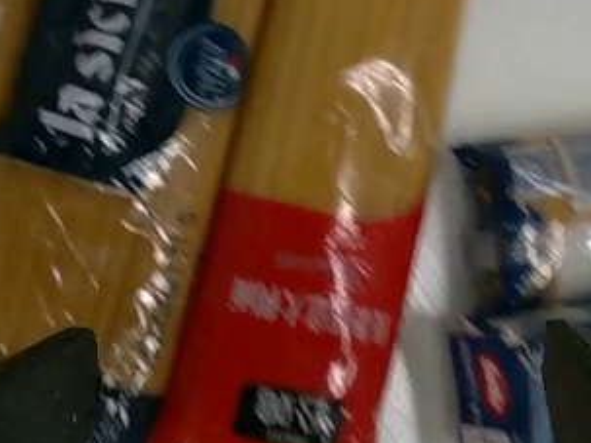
What distance separates the spot at (248,213) from the camera? Answer: 27.4 cm
Report the depth value at the spot at (398,404). Answer: 31.5 cm
Please determine how far apart the spot at (590,110) and the spot at (398,404) are. Answer: 16.3 cm
In three-dimensional space, how far apart are the spot at (469,383) and the spot at (250,315)? Answer: 9.2 cm
camera to the spot at (590,110) longer than camera to the spot at (469,383)? Yes or no? Answer: Yes
How far does the camera sit from the spot at (316,53)? Answer: 28.1 cm
Guess how far the spot at (250,315) is from the lens. Answer: 26.9 cm
Tell me how far into the scene the spot at (281,190) sits, measured from the camera. Answer: 27.5 cm
